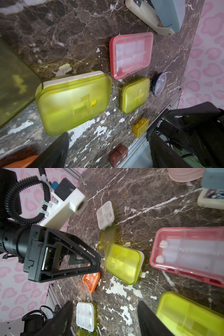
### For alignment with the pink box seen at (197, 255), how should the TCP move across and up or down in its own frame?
4.9 in to the right and 1.1 in up

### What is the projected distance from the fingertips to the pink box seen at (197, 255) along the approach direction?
about 1.9 in

